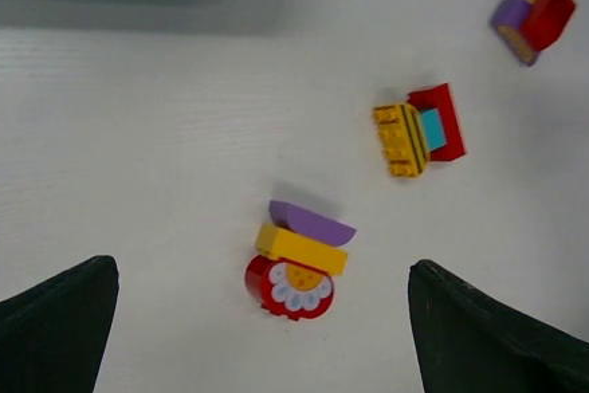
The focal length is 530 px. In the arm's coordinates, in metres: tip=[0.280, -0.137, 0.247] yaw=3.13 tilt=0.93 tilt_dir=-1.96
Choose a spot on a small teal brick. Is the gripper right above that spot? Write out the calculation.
Small teal brick: pixel (431, 117)
Going straight down, the gripper lands at: (120, 220)
Offset right in the image ~ 0.239 m
Offset up in the image ~ 0.081 m
Image right, in the arm's axes = (cos(yaw), sin(yaw)) = (cos(3.13), sin(3.13)) = (-1.000, 0.012)
Image up, in the arm's axes = (-sin(yaw), cos(yaw)) = (-0.012, -1.000)
Move = offset right * image right + offset up * image up = 0.239 * (-1.000, 0.012) + 0.081 * (-0.012, -1.000) = (-0.240, -0.078) m
New position = tip + move = (0.280, -0.137) + (-0.240, -0.078) = (0.040, -0.215) m
Distance to move = sqrt((-0.240)**2 + (-0.078)**2) = 0.252 m
Lined up (within 0.02 m)? 0.252 >= 0.02, so no
